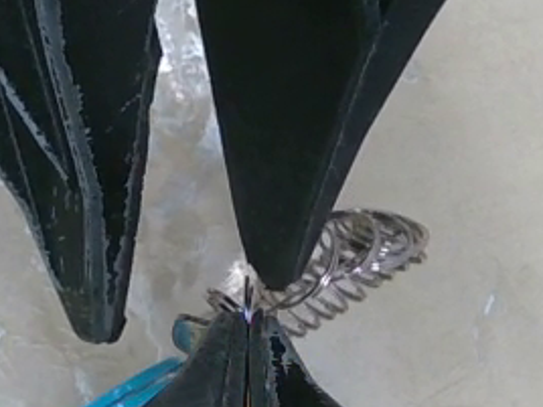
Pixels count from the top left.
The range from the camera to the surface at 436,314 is 14in.
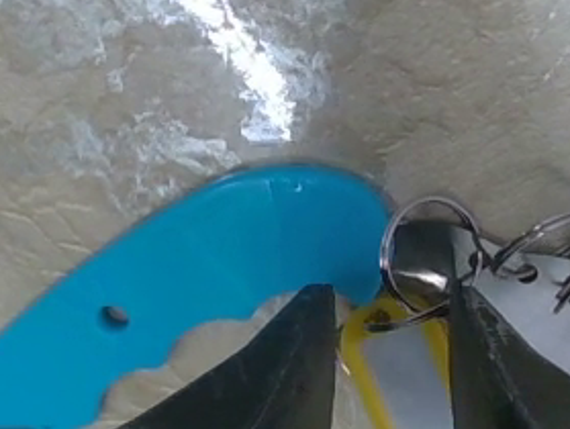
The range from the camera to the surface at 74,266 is 7in.
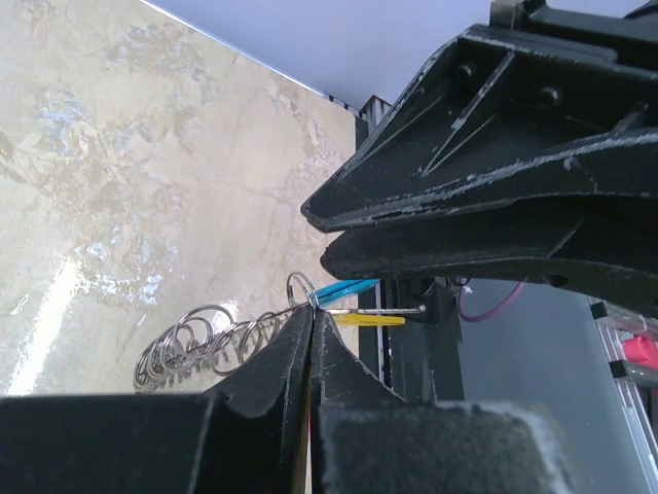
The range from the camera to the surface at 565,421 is 23in.
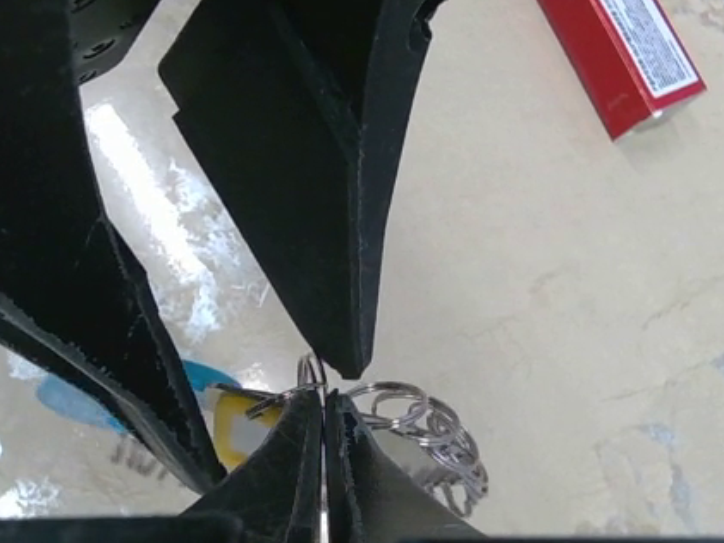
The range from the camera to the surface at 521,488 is 16in.
